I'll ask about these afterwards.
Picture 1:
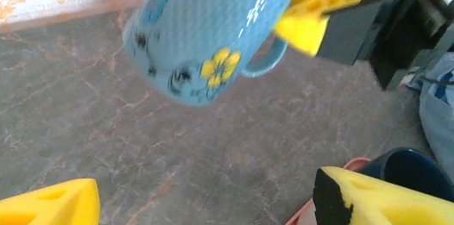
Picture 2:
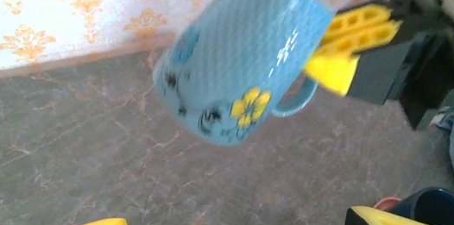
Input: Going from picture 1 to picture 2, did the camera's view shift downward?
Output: no
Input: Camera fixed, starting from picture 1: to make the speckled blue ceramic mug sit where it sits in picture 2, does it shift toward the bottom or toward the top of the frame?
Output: toward the bottom
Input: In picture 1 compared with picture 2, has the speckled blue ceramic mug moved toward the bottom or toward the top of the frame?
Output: toward the top
